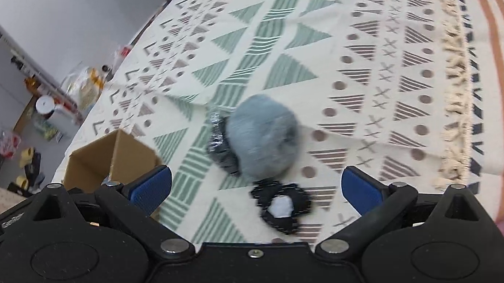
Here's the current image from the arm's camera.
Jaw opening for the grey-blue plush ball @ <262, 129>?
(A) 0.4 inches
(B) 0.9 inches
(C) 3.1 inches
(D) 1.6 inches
C
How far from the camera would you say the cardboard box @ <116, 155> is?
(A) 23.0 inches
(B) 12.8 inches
B
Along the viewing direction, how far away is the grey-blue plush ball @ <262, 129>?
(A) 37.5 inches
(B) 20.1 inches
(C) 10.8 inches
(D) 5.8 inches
C
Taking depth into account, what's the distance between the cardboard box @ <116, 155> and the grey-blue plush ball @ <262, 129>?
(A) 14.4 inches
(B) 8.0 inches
B
